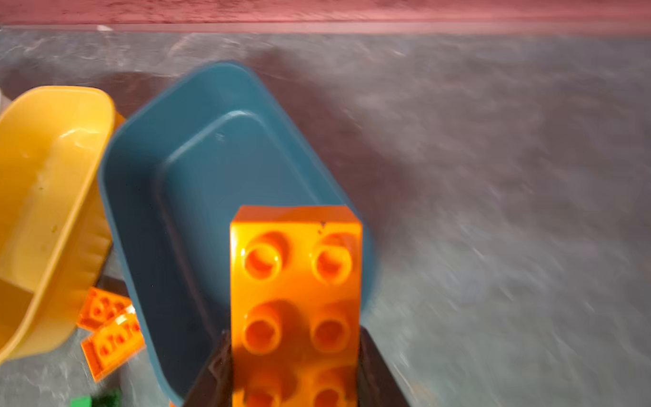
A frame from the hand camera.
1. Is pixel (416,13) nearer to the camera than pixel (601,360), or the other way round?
pixel (601,360)
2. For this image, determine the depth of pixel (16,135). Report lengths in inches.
roughly 12.6 inches
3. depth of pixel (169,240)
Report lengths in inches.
roughly 11.6 inches
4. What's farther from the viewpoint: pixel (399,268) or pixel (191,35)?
pixel (191,35)
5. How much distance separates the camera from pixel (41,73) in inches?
roughly 16.2 inches
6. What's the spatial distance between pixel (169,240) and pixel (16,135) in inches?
roughly 9.0 inches
